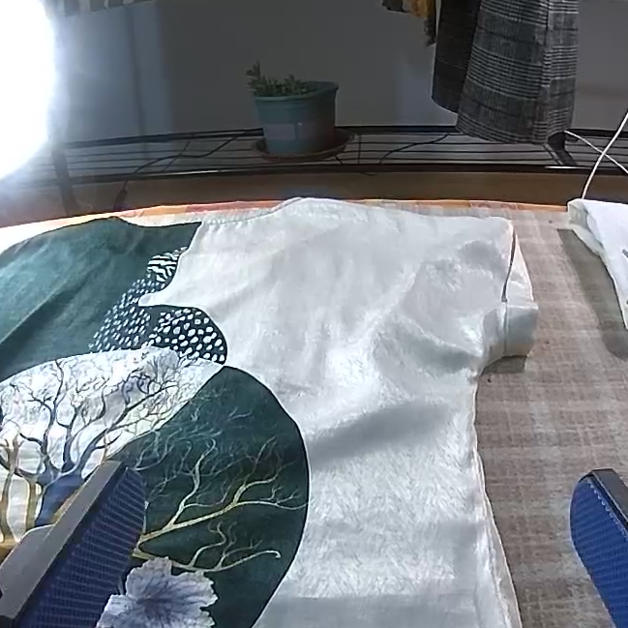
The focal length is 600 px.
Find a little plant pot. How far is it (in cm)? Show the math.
Position in the image: (299, 121)
Edges: (261, 128), (335, 112)
Apparent size = sqrt((335 - 261)^2 + (128 - 112)^2) = 76 px
True size: about 13.5 cm
Distance = focal length * true size / apparent size = 600 * 13.5 / 76 = 106.6 cm
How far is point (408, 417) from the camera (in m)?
0.344
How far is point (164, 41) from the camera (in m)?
1.458
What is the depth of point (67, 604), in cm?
7.5
